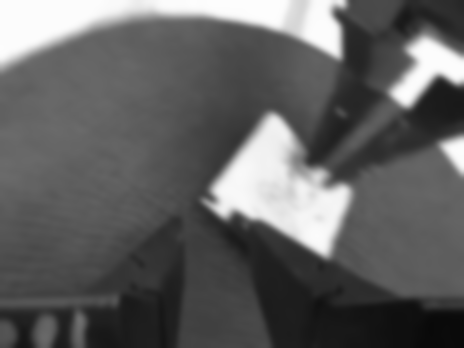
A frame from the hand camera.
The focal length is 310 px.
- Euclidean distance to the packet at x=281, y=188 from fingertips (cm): 5.8
